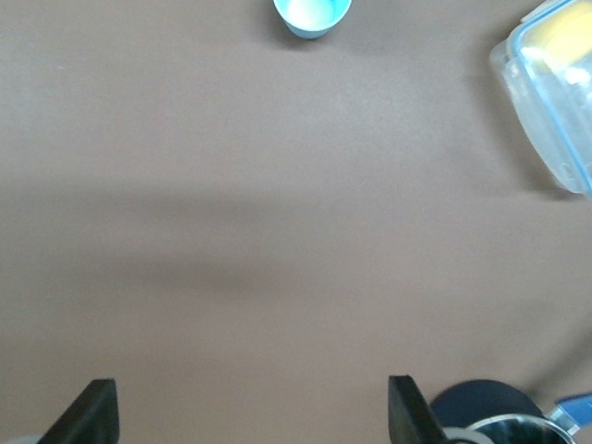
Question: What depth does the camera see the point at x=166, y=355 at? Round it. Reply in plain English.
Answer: The point at x=166, y=355 sits 0.57 meters from the camera.

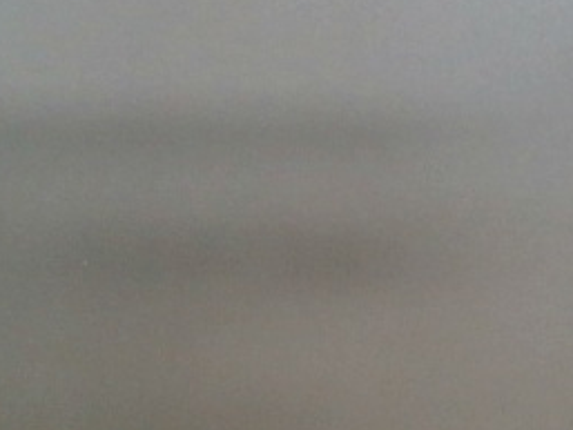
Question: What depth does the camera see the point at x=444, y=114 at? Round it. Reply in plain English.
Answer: The point at x=444, y=114 sits 0.60 meters from the camera.

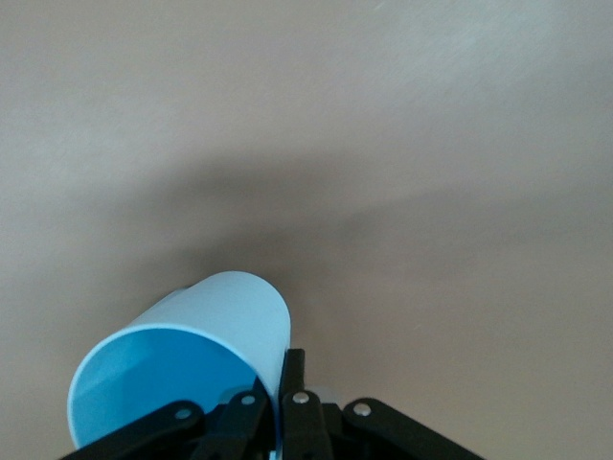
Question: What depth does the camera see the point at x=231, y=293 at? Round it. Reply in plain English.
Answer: The point at x=231, y=293 sits 0.16 meters from the camera.

